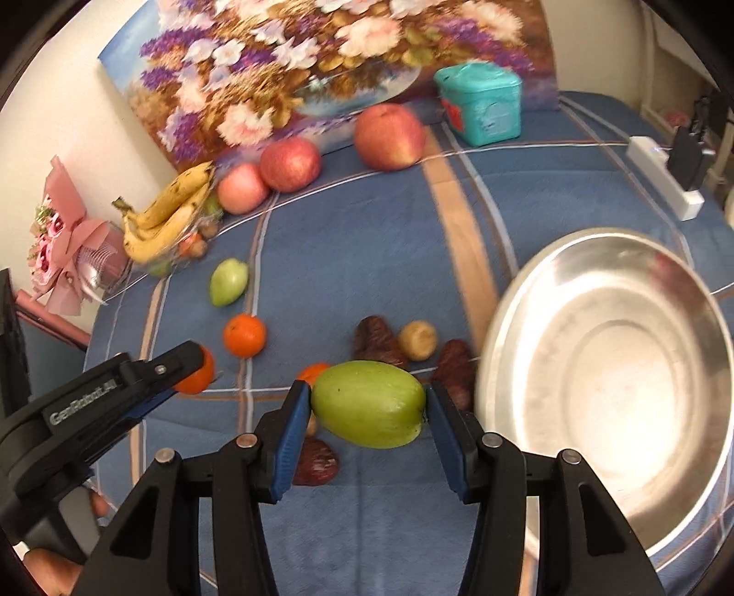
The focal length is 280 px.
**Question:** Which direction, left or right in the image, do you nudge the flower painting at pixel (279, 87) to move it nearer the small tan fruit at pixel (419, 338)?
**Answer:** right

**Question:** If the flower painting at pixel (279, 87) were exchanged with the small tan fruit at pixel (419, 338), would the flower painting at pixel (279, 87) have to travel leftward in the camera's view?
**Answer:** no

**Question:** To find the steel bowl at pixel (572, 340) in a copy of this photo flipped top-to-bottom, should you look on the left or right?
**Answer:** right

